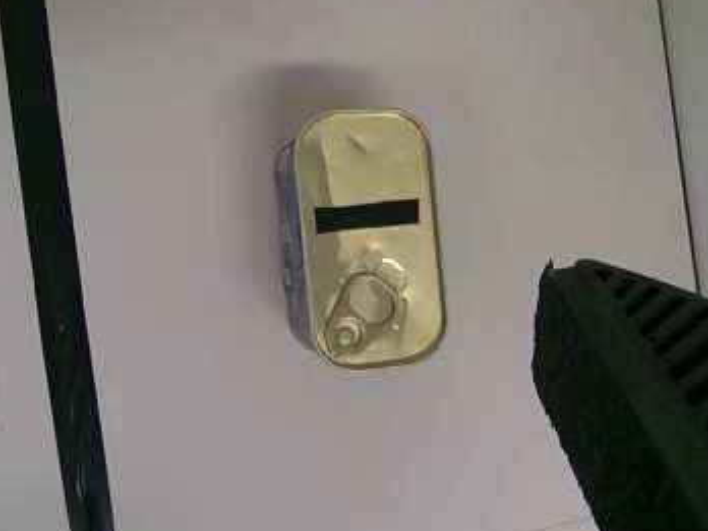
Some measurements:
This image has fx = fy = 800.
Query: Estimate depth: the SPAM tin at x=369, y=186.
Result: Approximately 31.2 centimetres
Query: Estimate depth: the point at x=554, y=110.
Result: Approximately 39.5 centimetres
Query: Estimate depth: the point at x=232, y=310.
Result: Approximately 34.1 centimetres
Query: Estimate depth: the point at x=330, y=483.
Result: Approximately 35.4 centimetres
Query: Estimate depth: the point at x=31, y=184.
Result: Approximately 31.5 centimetres
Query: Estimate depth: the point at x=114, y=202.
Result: Approximately 32.5 centimetres
